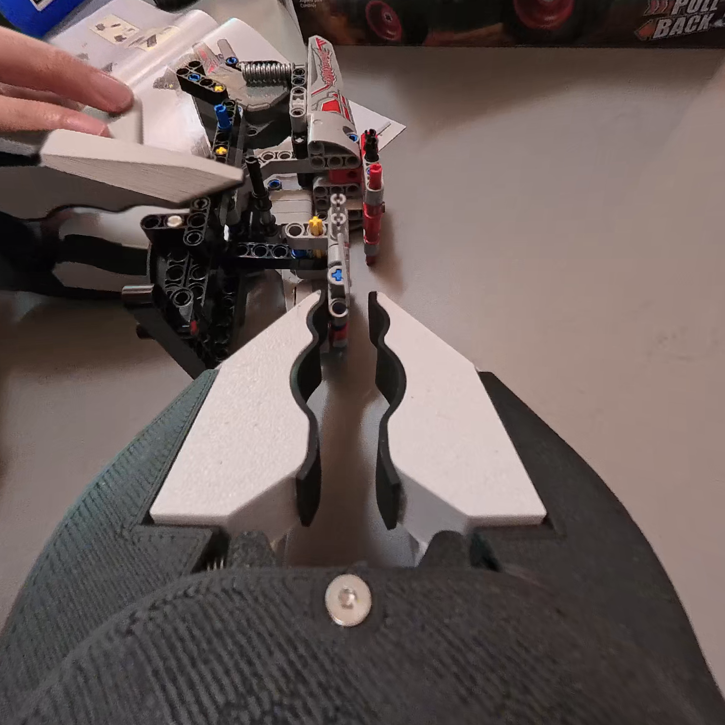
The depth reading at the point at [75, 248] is 17.4 cm.
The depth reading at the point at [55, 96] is 14.6 cm.
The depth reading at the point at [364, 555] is 14.7 cm.
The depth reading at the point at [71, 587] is 5.6 cm.
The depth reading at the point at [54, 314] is 21.5 cm.
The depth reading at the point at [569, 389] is 15.6 cm.
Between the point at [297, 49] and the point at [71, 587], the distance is 34.4 cm.
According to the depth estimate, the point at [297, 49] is 27.1 cm from the camera.
